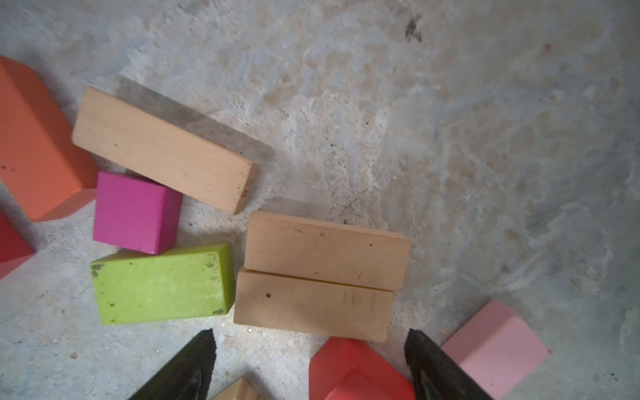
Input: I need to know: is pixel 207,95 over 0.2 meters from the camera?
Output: no
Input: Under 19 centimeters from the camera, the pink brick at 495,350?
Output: yes
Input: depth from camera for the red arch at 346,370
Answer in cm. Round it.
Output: Maybe 10 centimeters.
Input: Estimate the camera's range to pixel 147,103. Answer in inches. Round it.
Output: Roughly 4 inches.
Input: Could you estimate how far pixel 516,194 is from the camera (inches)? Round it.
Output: Depth: 5 inches.
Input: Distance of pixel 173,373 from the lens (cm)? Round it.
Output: Looks like 7 centimeters.
